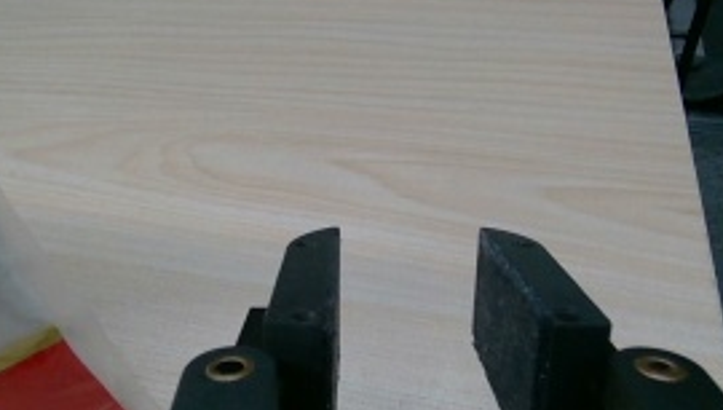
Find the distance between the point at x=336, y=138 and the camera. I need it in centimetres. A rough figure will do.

about 27 cm

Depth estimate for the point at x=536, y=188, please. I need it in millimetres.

about 232 mm

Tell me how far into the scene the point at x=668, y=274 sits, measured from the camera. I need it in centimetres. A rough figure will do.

about 20 cm

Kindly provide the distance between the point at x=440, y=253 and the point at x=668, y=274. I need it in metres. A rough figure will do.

about 0.08 m

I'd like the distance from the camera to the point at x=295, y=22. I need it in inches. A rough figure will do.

about 14 in

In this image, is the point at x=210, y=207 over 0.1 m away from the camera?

yes

